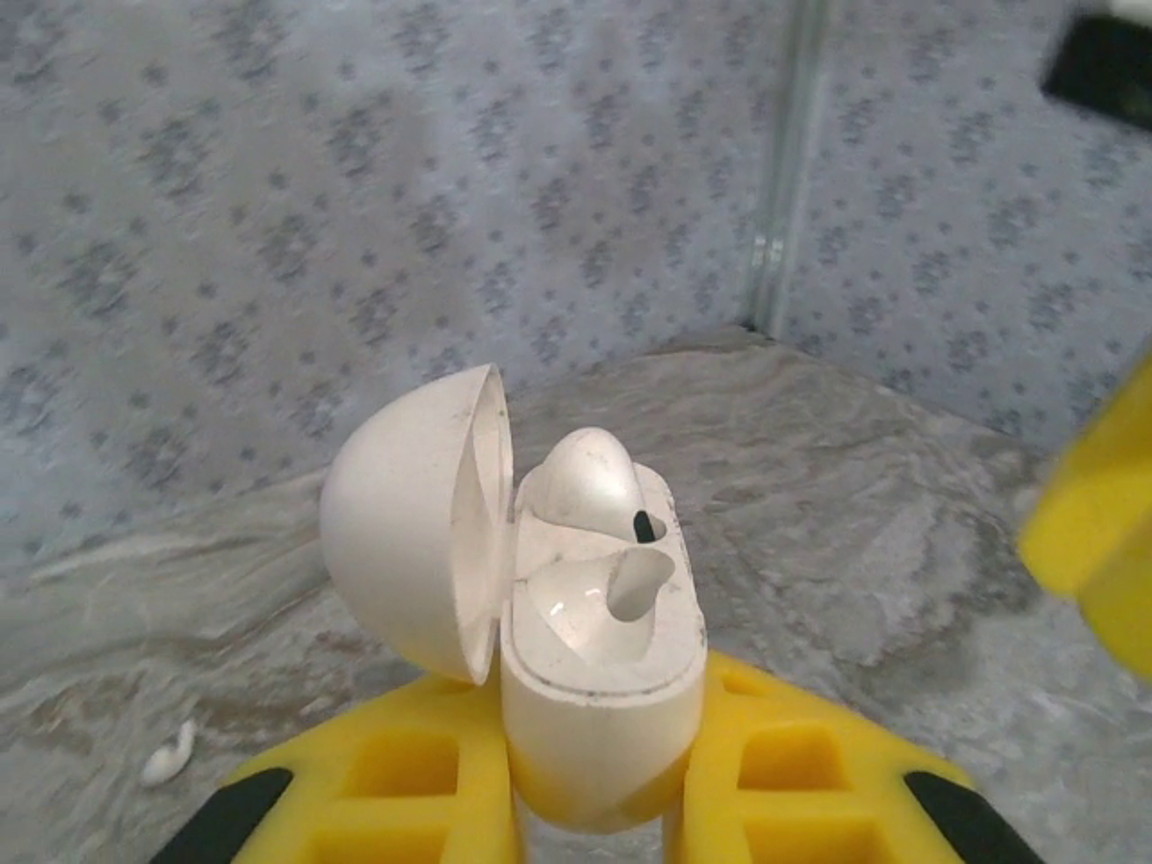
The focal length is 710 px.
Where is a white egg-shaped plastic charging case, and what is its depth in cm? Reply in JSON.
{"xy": [569, 567], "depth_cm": 7.5}
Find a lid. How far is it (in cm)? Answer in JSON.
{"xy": [418, 486], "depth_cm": 6.6}
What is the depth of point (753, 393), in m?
0.680
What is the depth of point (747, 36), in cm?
69.7
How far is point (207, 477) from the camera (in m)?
0.523
